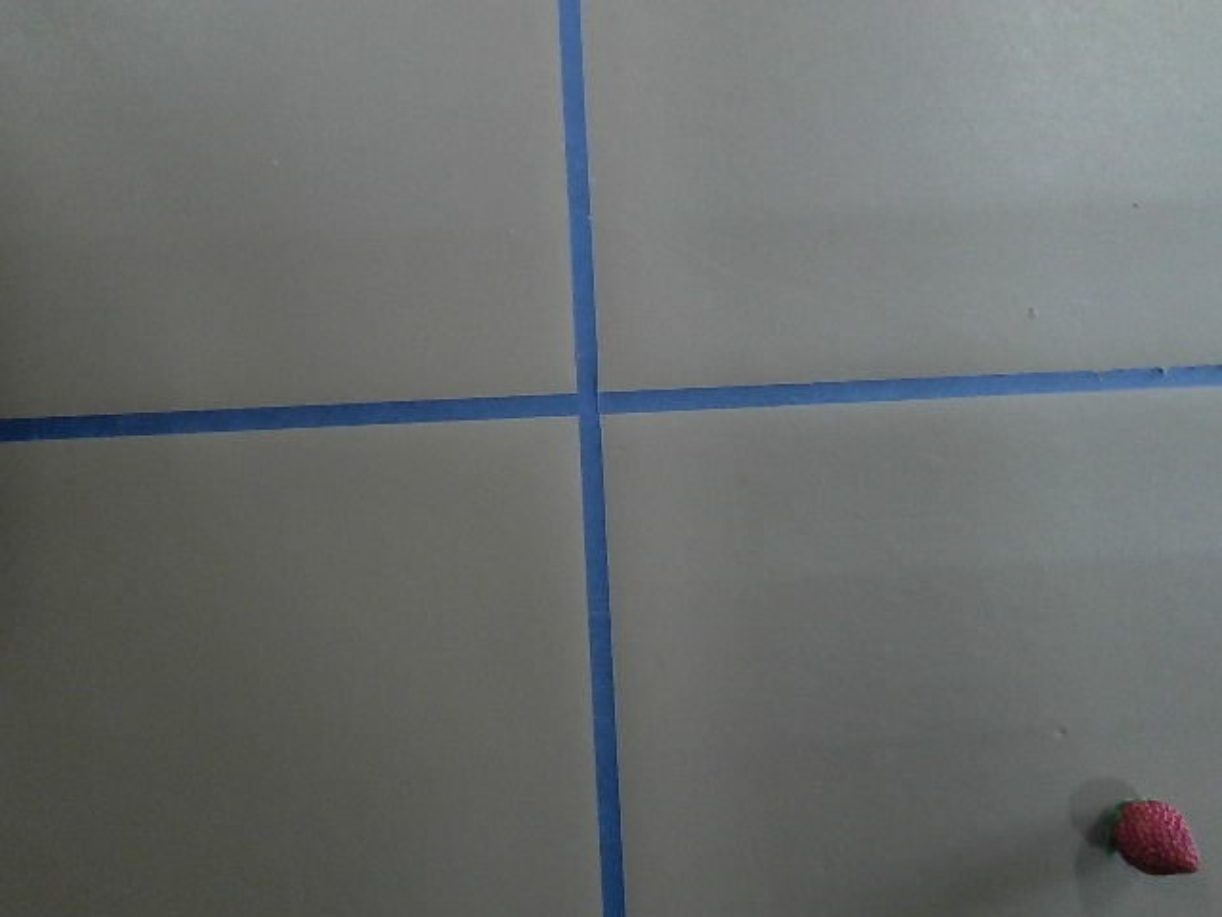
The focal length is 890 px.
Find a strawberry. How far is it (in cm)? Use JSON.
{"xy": [1152, 835], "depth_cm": 37.4}
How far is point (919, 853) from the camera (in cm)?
39.6
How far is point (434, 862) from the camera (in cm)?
38.5
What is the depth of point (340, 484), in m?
0.389
